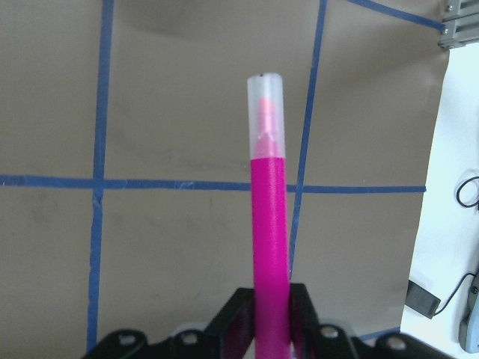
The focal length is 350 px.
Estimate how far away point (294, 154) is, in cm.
43.5
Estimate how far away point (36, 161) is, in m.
0.32
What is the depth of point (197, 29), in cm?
36.0
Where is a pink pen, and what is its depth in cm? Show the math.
Location: (265, 86)
Edge pixels: (252, 216), (285, 215)
Apparent size = sqrt((285 - 252)^2 + (216 - 215)^2) = 33 px
True size: about 1.5 cm
Depth = focal length * true size / apparent size = 350 * 1.5 / 33 = 15.9 cm
